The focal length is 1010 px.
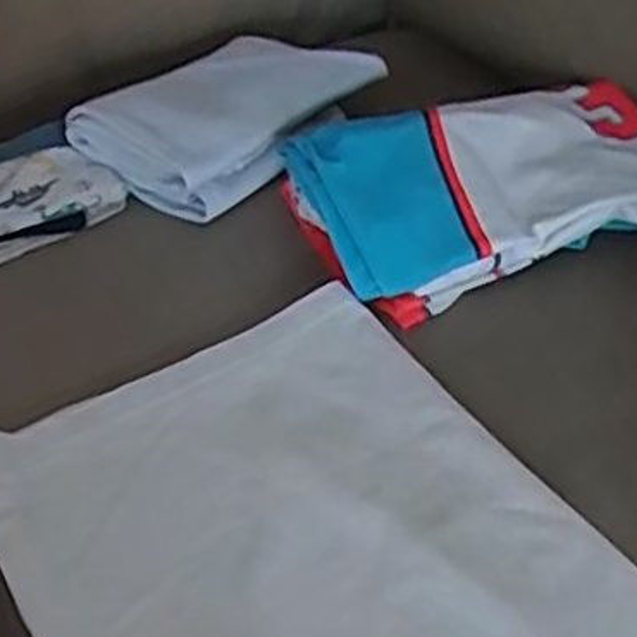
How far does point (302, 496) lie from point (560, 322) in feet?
0.664

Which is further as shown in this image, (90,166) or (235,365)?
(90,166)

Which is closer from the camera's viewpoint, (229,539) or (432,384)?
(229,539)

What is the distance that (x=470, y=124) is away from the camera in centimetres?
66.5

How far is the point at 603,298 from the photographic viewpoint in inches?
24.58

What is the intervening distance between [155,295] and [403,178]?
0.194m

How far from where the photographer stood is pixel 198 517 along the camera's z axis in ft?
1.635

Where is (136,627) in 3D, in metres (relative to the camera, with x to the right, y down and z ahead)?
(-0.084, 0.142, 0.458)

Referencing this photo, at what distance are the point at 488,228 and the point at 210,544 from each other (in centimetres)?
26.1

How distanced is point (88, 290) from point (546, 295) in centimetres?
30.3

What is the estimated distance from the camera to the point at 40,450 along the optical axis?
1.753ft

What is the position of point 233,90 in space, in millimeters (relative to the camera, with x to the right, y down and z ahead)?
(-60, -160, 722)

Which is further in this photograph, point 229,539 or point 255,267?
point 255,267

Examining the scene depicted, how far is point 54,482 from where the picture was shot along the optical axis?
0.520 metres

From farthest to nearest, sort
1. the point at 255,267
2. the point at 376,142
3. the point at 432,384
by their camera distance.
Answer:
the point at 255,267, the point at 376,142, the point at 432,384

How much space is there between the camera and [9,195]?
2.147 ft

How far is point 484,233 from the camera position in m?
0.616

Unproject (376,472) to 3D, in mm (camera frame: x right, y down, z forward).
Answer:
(30, 80, 522)

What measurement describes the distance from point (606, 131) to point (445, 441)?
0.272 m

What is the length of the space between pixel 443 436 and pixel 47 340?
0.299m

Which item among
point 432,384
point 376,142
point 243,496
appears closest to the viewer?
point 243,496

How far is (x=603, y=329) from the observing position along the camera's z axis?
0.602 meters

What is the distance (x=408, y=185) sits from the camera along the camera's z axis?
626 millimetres
